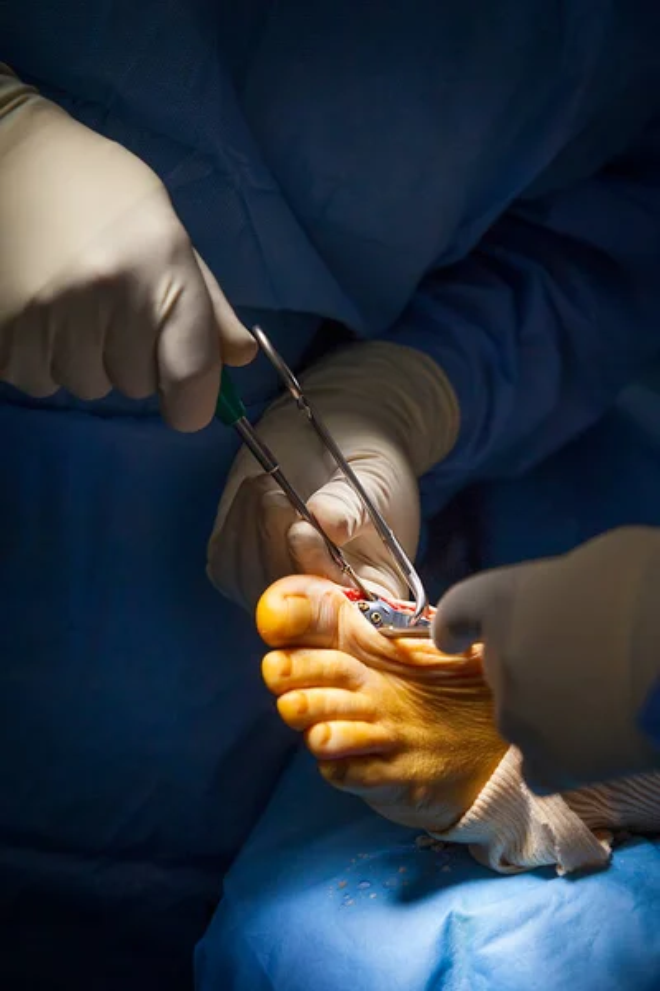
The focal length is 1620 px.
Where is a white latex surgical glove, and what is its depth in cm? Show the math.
Position in the image: (373, 441)
Edge pixels: (231, 597), (433, 362)
Apparent span = √((433 - 231)² + (597 - 362)²) = 310 px
Real span ≈ 15.4 cm
Distance from the camera = focal length × real span / apparent span = 1620 × 15.4 / 310 = 80.5 cm
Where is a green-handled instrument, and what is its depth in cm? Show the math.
Position in the image: (271, 468)
Edge pixels: (220, 387), (370, 600)
Apparent span = √((370 - 220)² + (600 - 387)²) = 261 px
Real span ≈ 11.4 cm
Distance from the camera = focal length × real span / apparent span = 1620 × 11.4 / 261 = 70.8 cm
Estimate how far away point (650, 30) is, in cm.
80.8
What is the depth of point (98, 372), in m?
0.70
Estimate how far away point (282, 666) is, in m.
0.70
